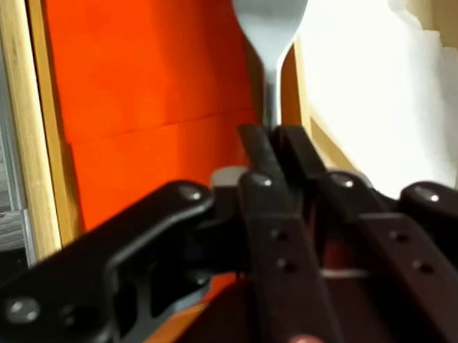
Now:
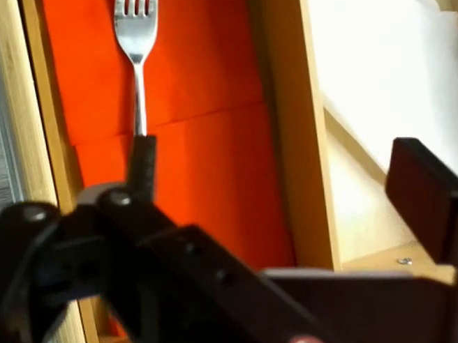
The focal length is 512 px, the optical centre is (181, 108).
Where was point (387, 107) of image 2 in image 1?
[370, 119]
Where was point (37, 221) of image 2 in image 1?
on the gripper
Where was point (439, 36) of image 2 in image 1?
[421, 54]
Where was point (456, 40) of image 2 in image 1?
[437, 58]
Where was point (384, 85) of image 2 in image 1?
[368, 98]
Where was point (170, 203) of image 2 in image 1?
hidden
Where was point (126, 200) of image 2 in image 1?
on the gripper
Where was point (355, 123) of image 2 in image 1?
[339, 133]
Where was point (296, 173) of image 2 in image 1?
hidden
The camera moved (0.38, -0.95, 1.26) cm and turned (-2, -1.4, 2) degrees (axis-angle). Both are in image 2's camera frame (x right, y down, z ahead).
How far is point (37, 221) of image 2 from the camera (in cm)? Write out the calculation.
Match in image 1: it moves with the camera, so can't triangulate
Estimated depth ≈ 10.9 cm
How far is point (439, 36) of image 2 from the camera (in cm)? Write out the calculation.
Match in image 1: (421, 54)
Lens distortion: small
With the camera's turn undone = (421, 54) rotated by (2, 1.4, -2) degrees = (435, 26)
Parallax in y = 26 - 36 = -10 px
Pixels from centre = 26 - 108 = -82 px
Depth = (focal length × move down - pixels from centre × move ahead) / parallax = (512 × (-0.95) - (-82) × 1.26) / (-10) = (-486.4 - (-103.32)) / (-10) = -383.08 / (-10) = 38.3 cm
